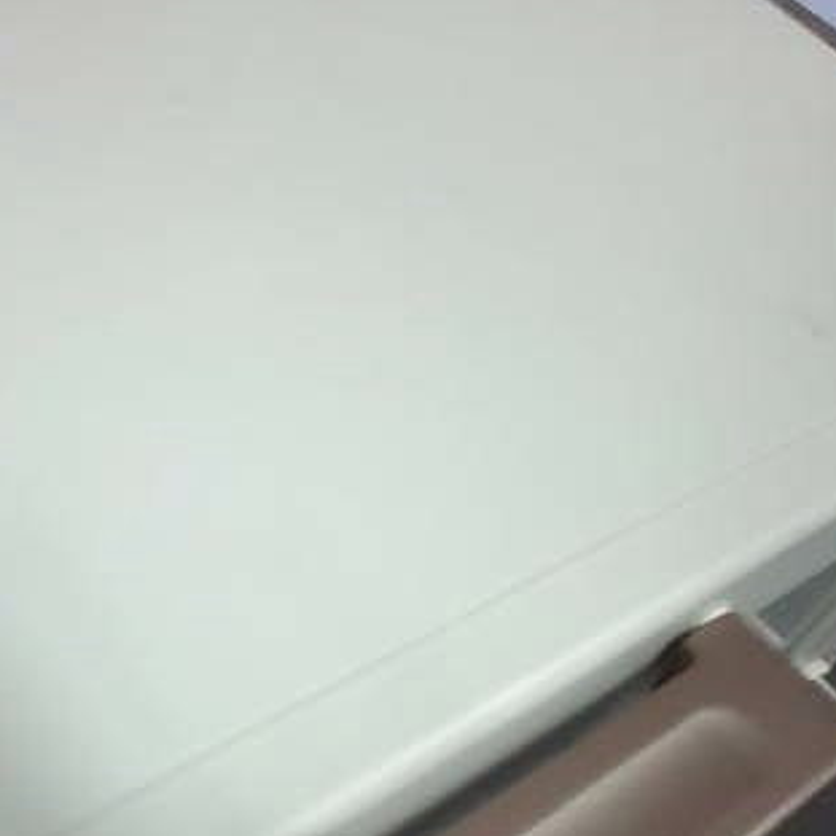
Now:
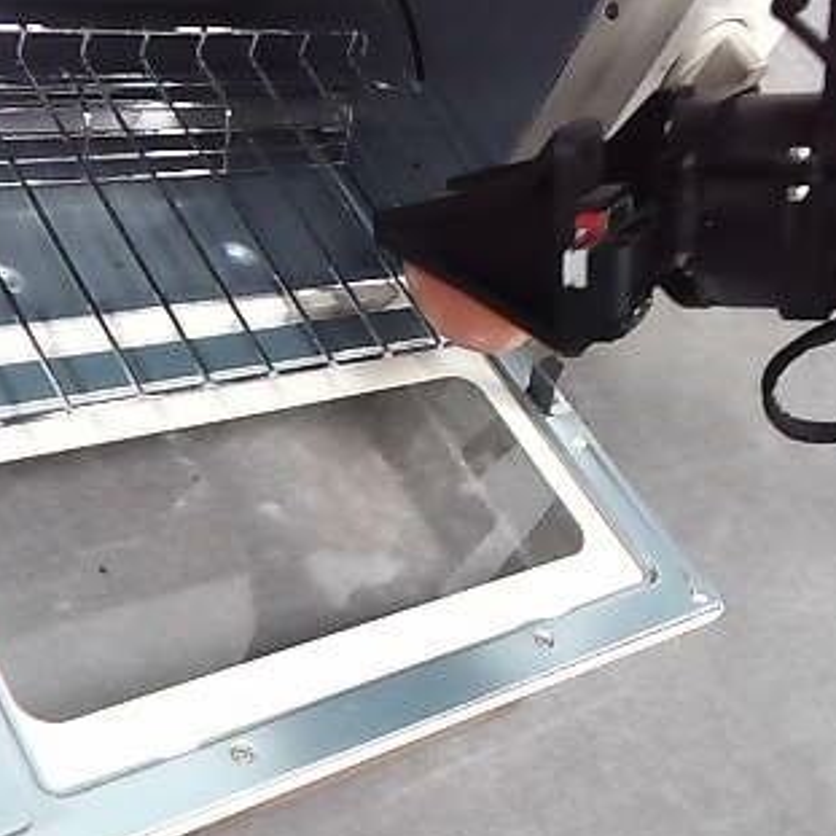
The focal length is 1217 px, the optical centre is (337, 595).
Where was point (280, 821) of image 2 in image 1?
out of view
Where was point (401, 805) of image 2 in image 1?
out of view
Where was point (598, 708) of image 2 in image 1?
out of view
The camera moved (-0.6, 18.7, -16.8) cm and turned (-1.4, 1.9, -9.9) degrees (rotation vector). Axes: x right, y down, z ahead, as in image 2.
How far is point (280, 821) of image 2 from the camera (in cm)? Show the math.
Same point in image 1: out of view, so can't triangulate
Depth ≈ 38.4 cm
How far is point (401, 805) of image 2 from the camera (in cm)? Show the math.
Same point in image 1: out of view, so can't triangulate
Depth ≈ 40.4 cm
